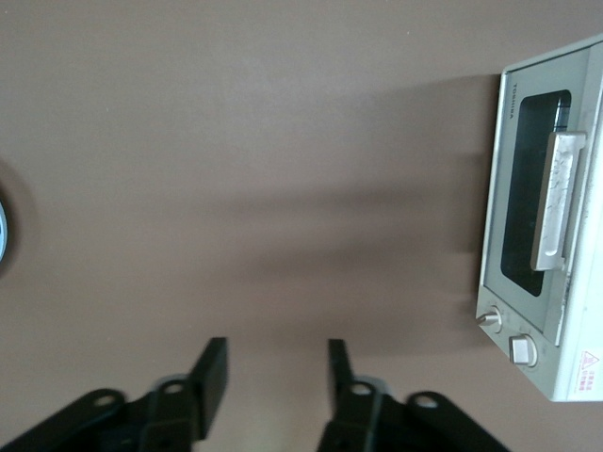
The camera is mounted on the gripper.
How far is point x=35, y=250 from where the picture was taken? Use meters. Number only. -> 0.534
Measure point x=539, y=421 to point x=91, y=42, straight line. Use meters. Number only. -> 0.914
Please tell me the depth of point x=510, y=257 as seen from the camera. Use meters. Number only. -> 0.461
Point x=539, y=421 closer than 1 m to the lens? -> yes
Which sits further from the lens, point x=233, y=78 or point x=576, y=306? -> point x=233, y=78
Find the distance between point x=35, y=250 and point x=48, y=63. Use meters. Number only. -> 0.265
How much distance separates the camera from point x=48, y=63? Use meters. Number only. -> 0.477
